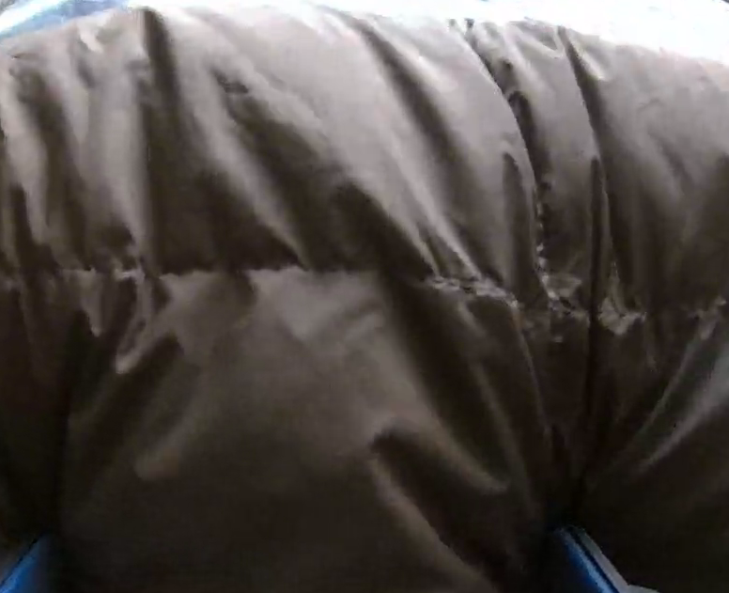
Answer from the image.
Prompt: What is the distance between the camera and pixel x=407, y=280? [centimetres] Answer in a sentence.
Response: Measured from the camera, pixel x=407, y=280 is 8.6 centimetres away.

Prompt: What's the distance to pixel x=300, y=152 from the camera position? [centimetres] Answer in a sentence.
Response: From the look of it, pixel x=300, y=152 is 8.5 centimetres from the camera.

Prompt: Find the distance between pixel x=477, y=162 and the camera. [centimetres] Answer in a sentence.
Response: The camera is separated from pixel x=477, y=162 by 9.1 centimetres.

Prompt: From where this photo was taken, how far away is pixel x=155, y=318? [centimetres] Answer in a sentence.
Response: The depth of pixel x=155, y=318 is 8.0 centimetres.

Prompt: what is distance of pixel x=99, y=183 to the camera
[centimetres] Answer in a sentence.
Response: Pixel x=99, y=183 lies at roughly 8.2 centimetres from the camera.

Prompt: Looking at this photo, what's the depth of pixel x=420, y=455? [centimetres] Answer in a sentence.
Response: From the viewpoint of this photo, pixel x=420, y=455 is 8.3 centimetres away.

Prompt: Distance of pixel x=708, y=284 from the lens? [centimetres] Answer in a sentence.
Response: The camera sees pixel x=708, y=284 at a depth of 9.3 centimetres.

